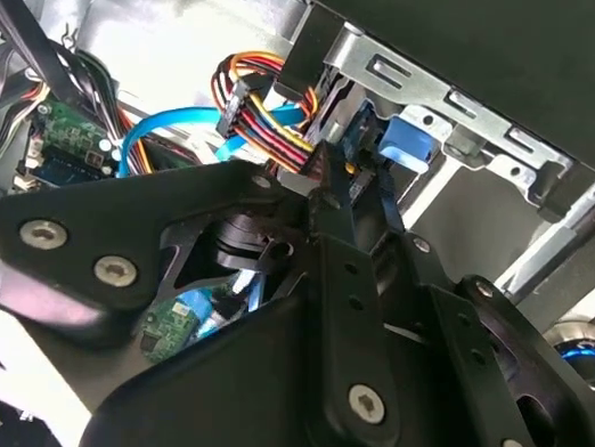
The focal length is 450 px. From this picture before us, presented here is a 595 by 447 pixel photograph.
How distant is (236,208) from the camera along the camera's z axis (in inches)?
3.93

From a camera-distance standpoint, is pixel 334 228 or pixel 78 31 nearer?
pixel 334 228

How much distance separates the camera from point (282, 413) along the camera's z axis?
0.065m

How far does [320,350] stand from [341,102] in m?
0.115

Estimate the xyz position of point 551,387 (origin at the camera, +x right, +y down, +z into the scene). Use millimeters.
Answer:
(53, 34, 93)

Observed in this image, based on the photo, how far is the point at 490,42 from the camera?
0.362 feet

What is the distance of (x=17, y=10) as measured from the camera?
0.160m

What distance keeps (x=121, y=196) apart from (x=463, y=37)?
0.089 m

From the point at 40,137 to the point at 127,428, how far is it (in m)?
0.304

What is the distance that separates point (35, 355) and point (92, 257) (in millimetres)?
15

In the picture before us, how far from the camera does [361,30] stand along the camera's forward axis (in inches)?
4.44

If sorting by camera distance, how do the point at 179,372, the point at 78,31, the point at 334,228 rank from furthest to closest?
the point at 78,31
the point at 334,228
the point at 179,372

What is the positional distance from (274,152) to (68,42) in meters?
0.149

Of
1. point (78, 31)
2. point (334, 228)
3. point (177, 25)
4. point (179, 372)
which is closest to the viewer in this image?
point (179, 372)

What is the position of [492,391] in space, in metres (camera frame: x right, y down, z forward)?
(0.033, 0.029, 0.076)

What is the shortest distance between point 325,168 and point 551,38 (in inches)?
2.72

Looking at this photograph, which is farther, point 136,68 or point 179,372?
point 136,68

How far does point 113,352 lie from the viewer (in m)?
0.068

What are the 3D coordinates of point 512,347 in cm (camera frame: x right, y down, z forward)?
(5.0, 2.9, 10.3)

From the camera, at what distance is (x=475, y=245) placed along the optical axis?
215 millimetres

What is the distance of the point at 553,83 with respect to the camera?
4.52 inches

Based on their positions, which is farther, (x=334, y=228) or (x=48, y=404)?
(x=334, y=228)

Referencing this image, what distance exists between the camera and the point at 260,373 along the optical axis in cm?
6.9
